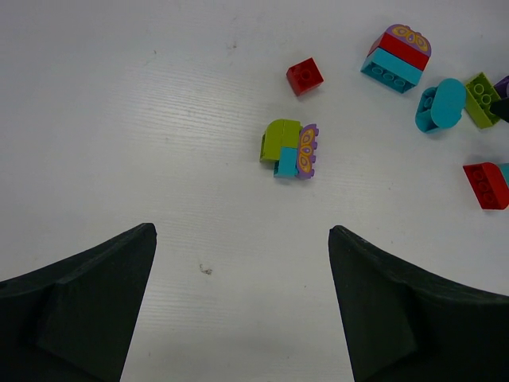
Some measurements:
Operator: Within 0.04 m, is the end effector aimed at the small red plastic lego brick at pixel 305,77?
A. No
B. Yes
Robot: A
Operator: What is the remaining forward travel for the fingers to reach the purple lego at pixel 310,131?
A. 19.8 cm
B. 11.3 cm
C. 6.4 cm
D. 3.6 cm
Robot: A
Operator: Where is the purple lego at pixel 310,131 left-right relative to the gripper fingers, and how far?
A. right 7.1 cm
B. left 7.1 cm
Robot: A
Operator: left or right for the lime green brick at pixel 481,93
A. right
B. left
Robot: A
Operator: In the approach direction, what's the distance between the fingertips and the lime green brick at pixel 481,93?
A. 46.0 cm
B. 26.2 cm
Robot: B
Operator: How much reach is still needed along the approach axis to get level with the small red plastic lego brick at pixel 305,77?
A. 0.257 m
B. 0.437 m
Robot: A
